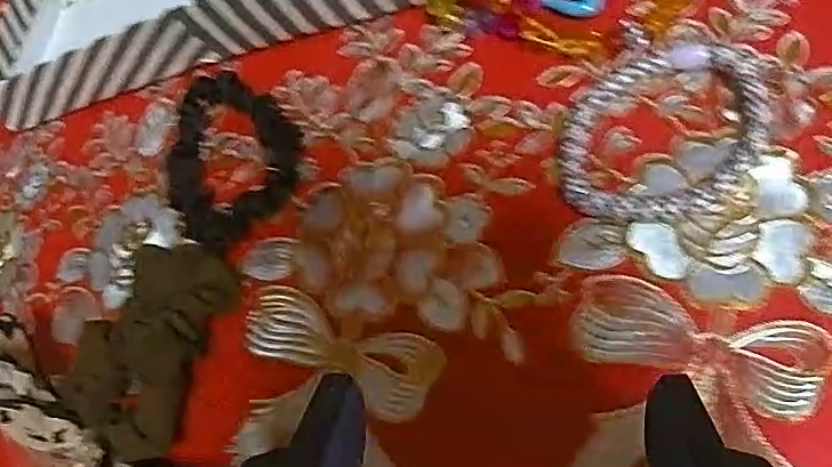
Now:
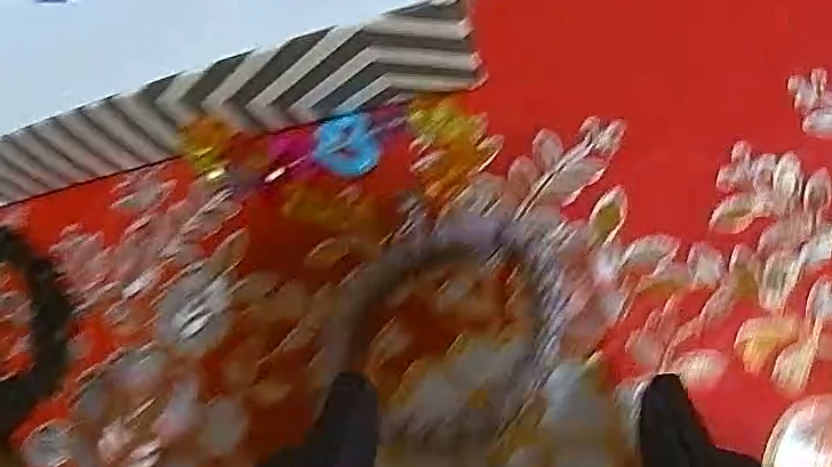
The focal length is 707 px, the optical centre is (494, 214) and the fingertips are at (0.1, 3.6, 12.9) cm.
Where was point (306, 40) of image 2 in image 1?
out of view
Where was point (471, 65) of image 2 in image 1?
out of view
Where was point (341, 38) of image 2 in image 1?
out of view
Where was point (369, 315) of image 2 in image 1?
[600, 122]
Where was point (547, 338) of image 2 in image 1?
[755, 133]
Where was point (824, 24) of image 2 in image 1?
out of view
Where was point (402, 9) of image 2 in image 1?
out of view
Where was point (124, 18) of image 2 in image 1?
out of view
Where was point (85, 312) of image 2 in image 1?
[314, 138]
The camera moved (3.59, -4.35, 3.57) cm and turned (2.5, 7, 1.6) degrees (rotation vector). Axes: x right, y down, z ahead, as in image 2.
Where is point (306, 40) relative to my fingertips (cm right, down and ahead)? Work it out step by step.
Match in image 1: out of view, so can't triangulate
Depth by eye ≈ 16.3 cm
Right of the camera ≈ -4.5 cm
Down from the camera ≈ -4.2 cm
From the fingertips = (right, down, depth) - fingertips = (-4.5, -4.2, 16.3) - (0.1, 3.6, 12.9) = (-4.6, -7.8, 3.4) cm
Would closing now pinch that exact spot? no
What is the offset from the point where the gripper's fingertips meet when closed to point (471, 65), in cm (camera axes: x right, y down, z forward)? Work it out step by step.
Match in image 1: out of view, so can't triangulate
Depth by eye ≈ 18.1 cm
Right of the camera = (x - centre x) * depth / focal length = (471 - 494) * 18.1 / 707 = -0.6 cm
Down from the camera = (y - centre y) * depth / focal length = (65 - 214) * 18.1 / 707 = -3.8 cm
From the fingertips = (right, down, depth) - fingertips = (-0.6, -3.8, 18.1) - (0.1, 3.6, 12.9) = (-0.7, -7.4, 5.2) cm
Would closing now pinch that exact spot? no
